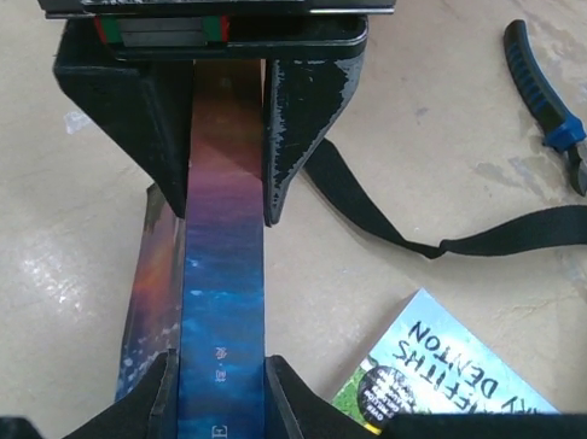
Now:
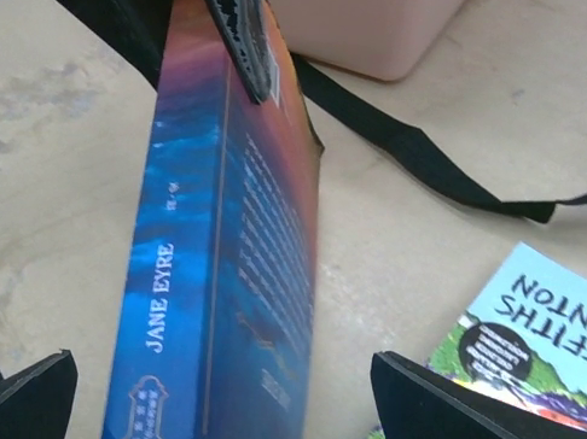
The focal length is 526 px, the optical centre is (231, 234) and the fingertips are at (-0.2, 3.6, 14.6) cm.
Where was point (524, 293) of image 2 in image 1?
[417, 339]
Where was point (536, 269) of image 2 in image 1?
[427, 316]
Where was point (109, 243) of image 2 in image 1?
out of view
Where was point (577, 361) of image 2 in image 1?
[449, 405]
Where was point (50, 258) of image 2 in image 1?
out of view
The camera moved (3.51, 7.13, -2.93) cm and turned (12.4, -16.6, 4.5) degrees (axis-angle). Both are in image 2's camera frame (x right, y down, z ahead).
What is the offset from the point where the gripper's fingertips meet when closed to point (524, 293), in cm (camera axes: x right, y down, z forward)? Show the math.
Same point in image 1: (417, 339)
Lens distortion: small
With the camera's turn undone = (417, 339) rotated by (-12.4, 16.6, -4.5) degrees = (654, 470)
Parallax in y = 470 − 293 = 177 px
Pixels from centre = 470 − 234 = 236 px
Depth = (focal length × move down − pixels from centre × move ahead) / parallax = (526 × 7.13 − 236 × (-2.93)) / 177 = (3750.38 − (-691.48)) / 177 = 4441.86 / 177 = 25.1 cm
Right of the camera = (x − centre x) × depth / focal length = (524 − 231) × 25.1 / 526 = 14.0 cm
Down from the camera = (y − centre y) × depth / focal length = (293 − 234) × 25.1 / 526 = 2.8 cm
Offset = (right, down, depth) − fingertips = (14.0, 2.8, 25.1) − (-0.2, 3.6, 14.6) = (14.2, -0.8, 10.5) cm
Between the fingers? no
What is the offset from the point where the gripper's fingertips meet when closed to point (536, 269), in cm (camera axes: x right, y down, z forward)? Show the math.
Same point in image 1: (427, 316)
Lens distortion: small
With the camera's turn undone = (427, 316) rotated by (-12.4, 16.6, -4.5) degrees = (662, 440)
Parallax in y = 440 − 269 = 171 px
Pixels from centre = 440 − 234 = 206 px
Depth = (focal length × move down − pixels from centre × move ahead) / parallax = (526 × 7.13 − 206 × (-2.93)) / 171 = (3750.38 − (-603.58)) / 171 = 4353.96 / 171 = 25.5 cm
Right of the camera ≈ 15.0 cm
Down from the camera ≈ 1.7 cm
Offset = (right, down, depth) − fingertips = (15.0, 1.7, 25.5) − (-0.2, 3.6, 14.6) = (15.2, -1.9, 10.9) cm
Between the fingers? no
